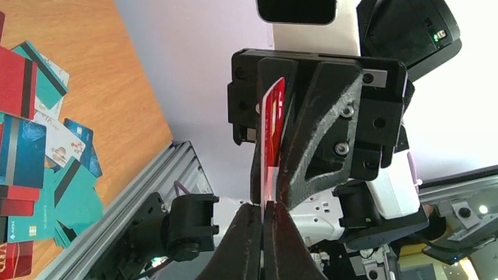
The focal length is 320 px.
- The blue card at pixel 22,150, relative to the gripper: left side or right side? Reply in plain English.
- The lateral correction needed for the blue card at pixel 22,150 is to the left.
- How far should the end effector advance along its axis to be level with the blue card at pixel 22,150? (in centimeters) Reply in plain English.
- The along-axis distance from the fingertips to the blue card at pixel 22,150 works out to 24.4 cm.
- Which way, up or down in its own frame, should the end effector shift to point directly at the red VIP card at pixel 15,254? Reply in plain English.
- To aim directly at the red VIP card at pixel 15,254, the end effector must shift, in its own frame, down.
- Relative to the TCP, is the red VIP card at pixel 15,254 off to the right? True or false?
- False.
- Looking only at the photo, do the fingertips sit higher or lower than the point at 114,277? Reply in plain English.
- In the photo, the fingertips appear higher than the point at 114,277.
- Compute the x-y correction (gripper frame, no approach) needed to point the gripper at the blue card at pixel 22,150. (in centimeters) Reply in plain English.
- The sideways and vertical offset from the gripper's axis to the blue card at pixel 22,150 is 28.9 cm to the left and 14.2 cm down.
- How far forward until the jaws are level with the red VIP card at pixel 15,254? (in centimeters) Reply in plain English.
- The red VIP card at pixel 15,254 lies ahead of the gripper tips, along the gripper axis, by 16.4 cm.
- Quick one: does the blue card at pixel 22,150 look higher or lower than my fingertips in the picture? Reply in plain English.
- In the picture, the blue card at pixel 22,150 appears higher than the fingertips.
